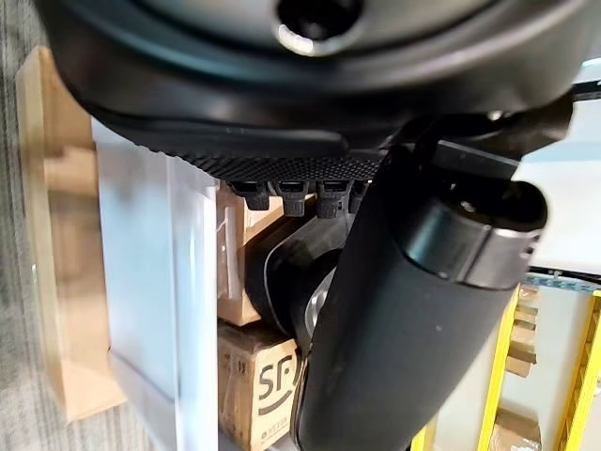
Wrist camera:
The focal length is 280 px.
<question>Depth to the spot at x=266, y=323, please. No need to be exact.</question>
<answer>37 cm</answer>
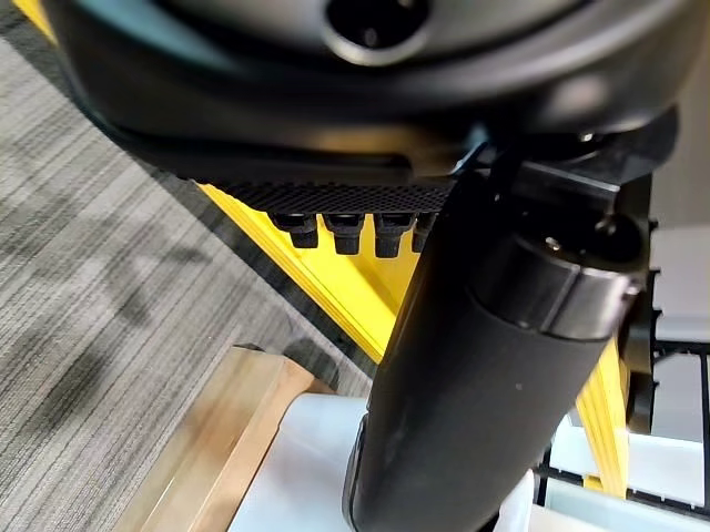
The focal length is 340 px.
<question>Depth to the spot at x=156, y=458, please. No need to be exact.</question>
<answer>60 cm</answer>
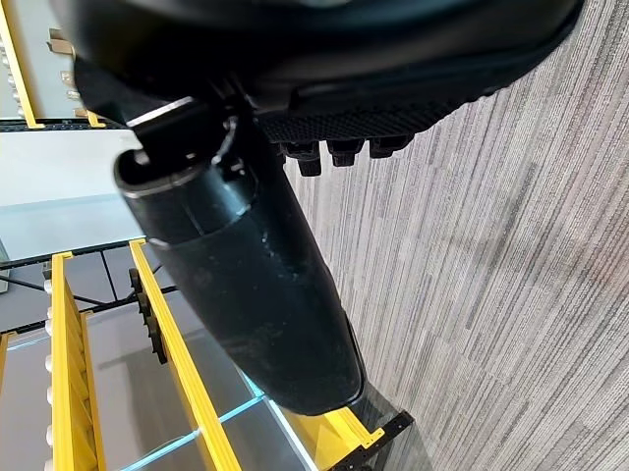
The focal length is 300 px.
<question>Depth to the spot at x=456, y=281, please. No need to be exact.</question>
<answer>76 cm</answer>
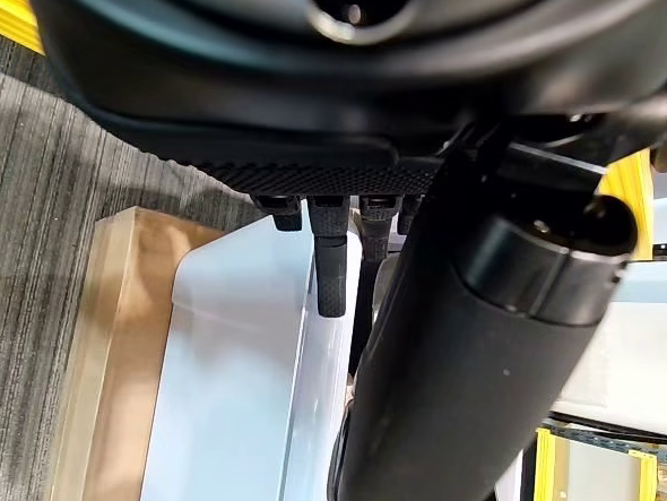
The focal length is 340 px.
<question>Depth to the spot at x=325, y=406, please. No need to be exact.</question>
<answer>19 cm</answer>
